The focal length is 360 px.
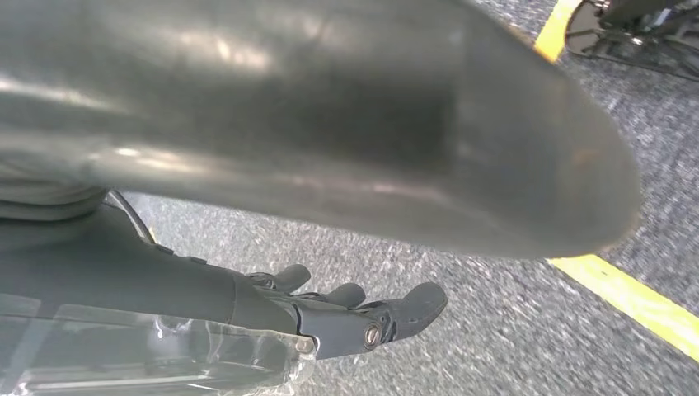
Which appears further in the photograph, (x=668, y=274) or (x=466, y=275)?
(x=466, y=275)

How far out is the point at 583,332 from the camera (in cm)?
49.3

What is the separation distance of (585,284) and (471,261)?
17.5 centimetres

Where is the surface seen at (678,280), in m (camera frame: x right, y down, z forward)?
(0.401, 0.094, 0.427)

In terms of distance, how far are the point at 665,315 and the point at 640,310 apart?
2.4 cm

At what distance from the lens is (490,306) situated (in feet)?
1.941

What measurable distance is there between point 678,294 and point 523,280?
0.182m

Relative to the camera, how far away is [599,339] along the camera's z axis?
1.568 feet

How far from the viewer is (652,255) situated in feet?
1.465

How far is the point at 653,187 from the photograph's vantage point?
452 millimetres

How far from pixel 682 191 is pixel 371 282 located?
546 mm

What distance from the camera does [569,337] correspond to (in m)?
0.505

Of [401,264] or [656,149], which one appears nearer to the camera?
[656,149]

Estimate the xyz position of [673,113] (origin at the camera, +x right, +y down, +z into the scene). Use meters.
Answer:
(0.411, -0.113, 0.445)

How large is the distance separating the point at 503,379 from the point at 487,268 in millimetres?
176

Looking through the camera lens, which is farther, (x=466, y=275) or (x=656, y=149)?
(x=466, y=275)

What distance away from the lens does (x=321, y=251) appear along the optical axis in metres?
0.936

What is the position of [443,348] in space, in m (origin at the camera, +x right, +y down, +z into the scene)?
(0.174, 0.269, 0.651)

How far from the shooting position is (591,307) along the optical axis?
0.488m

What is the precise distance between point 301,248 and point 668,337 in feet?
2.563

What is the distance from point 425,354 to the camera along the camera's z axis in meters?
0.678
